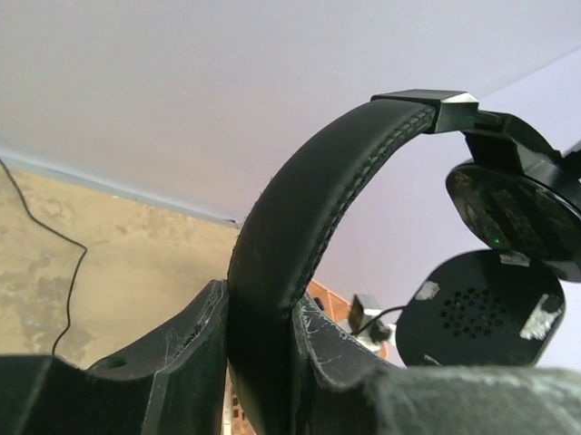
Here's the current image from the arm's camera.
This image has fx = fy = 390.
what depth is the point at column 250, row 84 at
60.9 cm

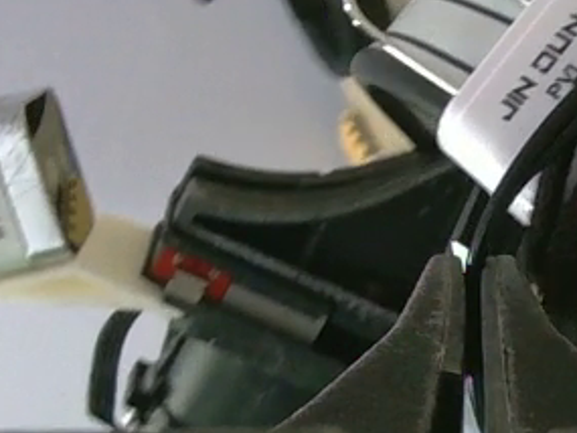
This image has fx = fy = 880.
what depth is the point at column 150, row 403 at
28.5 cm

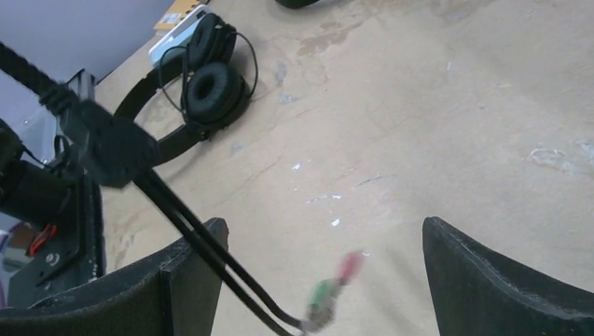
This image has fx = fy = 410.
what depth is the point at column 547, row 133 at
25.4 cm

